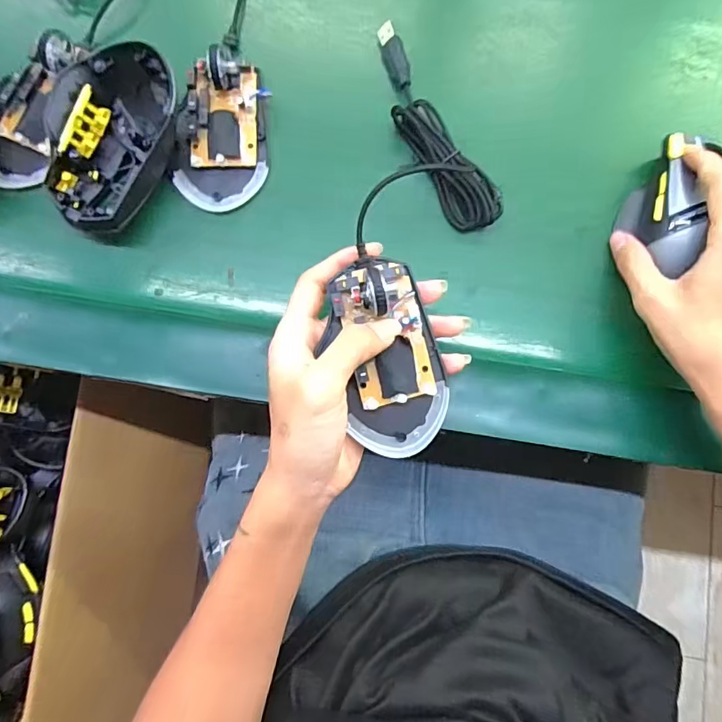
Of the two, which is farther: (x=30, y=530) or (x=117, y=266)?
(x=30, y=530)

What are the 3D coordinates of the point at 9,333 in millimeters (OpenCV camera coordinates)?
(-231, -18, 326)

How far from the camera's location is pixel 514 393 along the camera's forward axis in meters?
0.321

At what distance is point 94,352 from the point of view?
12.77 inches

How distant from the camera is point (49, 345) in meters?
0.324

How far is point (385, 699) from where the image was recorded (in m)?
0.290

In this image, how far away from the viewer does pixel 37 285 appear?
13.06 inches

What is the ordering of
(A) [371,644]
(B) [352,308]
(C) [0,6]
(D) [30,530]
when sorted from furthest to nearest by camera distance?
(D) [30,530]
(C) [0,6]
(A) [371,644]
(B) [352,308]

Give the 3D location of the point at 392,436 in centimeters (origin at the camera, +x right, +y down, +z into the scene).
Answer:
(1.9, 4.5, 29.3)

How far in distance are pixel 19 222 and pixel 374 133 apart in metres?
0.253

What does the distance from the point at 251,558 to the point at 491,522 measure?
22.0 cm

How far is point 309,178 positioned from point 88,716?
52.3cm

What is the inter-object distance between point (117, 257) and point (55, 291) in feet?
0.154

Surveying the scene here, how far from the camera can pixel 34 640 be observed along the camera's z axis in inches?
16.75

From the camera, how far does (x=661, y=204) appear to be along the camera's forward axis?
0.318m

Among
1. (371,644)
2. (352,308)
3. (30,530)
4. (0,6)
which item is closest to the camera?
(352,308)

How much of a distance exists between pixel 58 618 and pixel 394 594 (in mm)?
321

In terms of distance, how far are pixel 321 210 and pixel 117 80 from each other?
0.506 feet

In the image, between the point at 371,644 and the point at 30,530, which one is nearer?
the point at 371,644

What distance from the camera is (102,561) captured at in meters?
0.479

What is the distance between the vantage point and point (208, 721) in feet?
0.909

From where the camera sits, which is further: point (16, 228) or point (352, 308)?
point (16, 228)

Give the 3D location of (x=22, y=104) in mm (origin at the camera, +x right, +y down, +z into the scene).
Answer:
(-231, -175, 336)
